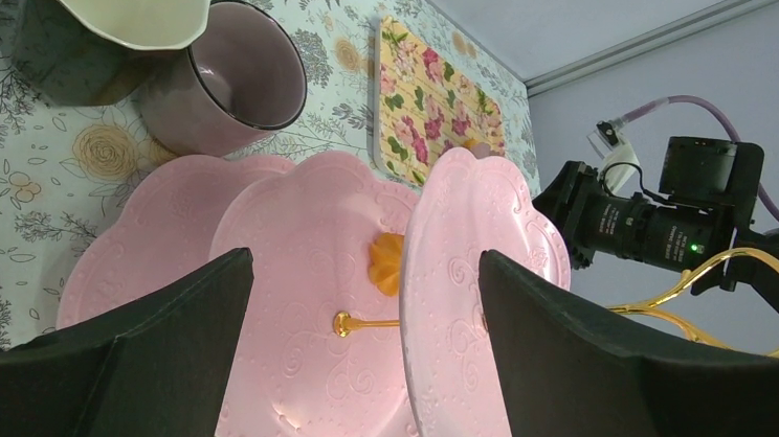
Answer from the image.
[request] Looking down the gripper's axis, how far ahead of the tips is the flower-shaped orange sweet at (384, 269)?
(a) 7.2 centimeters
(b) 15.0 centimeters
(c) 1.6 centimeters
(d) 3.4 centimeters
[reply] a
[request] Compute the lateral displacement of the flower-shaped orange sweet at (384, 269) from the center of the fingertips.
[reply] Right 1.0 centimeters
